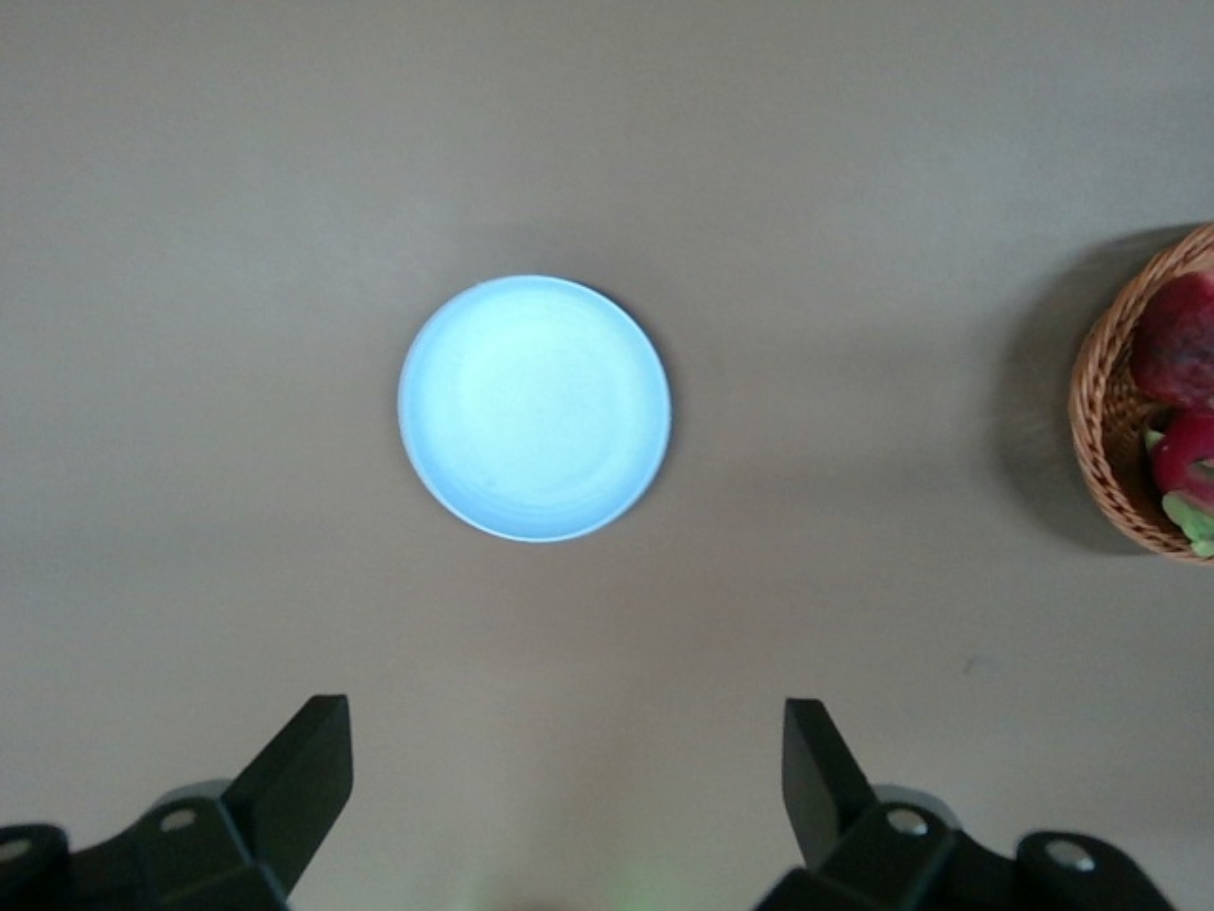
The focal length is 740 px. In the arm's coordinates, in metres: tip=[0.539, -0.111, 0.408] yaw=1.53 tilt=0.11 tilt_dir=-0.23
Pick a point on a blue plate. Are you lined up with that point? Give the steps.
Blue plate: pixel (532, 409)
Where the gripper would land: (610, 442)
Error right in the image ≈ -0.059 m
Error up in the image ≈ 0.027 m
Image right, in the arm's axes = (cos(yaw), sin(yaw)) = (cos(1.53), sin(1.53)) = (0.041, 0.999)
Image up, in the arm's axes = (-sin(yaw), cos(yaw)) = (-0.999, 0.041)
Move = error right × image right + error up × image up = -0.059 × (0.041, 0.999) + 0.027 × (-0.999, 0.041) = (-0.029, -0.058) m
Goal = tip + move = (0.539, -0.111) + (-0.029, -0.058) = (0.510, -0.169) m
Distance to move = √((-0.029)² + (-0.058)²) = 0.065 m
Lined up (within 0.02 m)? 0.065 ≥ 0.02, so no
